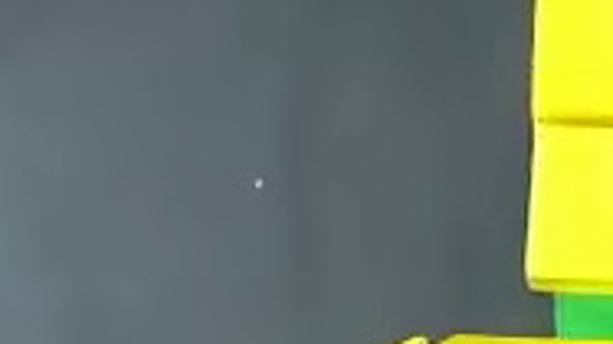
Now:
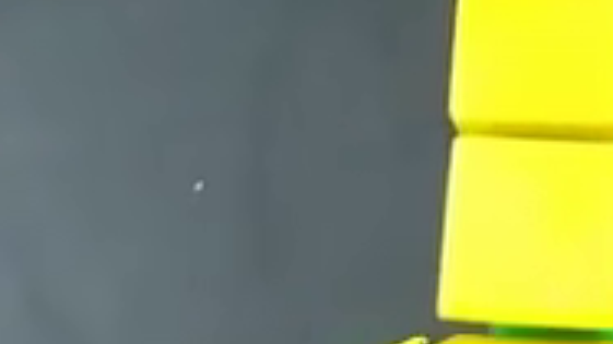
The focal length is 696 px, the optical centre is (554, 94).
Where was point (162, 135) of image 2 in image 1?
[207, 138]
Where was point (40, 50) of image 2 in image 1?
[84, 57]
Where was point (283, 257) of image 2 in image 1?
[326, 251]
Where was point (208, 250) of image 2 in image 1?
[252, 246]
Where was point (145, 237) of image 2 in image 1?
[190, 234]
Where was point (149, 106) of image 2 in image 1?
[194, 111]
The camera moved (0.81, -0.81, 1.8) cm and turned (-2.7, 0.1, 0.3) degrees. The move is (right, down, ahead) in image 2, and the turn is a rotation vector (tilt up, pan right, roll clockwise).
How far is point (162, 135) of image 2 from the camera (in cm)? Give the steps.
In image 1: (207, 138)
Lens distortion: too large to triangulate
Depth ≈ 20.5 cm
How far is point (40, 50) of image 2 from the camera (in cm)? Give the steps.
In image 1: (84, 57)
Lens distortion: too large to triangulate
Depth ≈ 21.6 cm
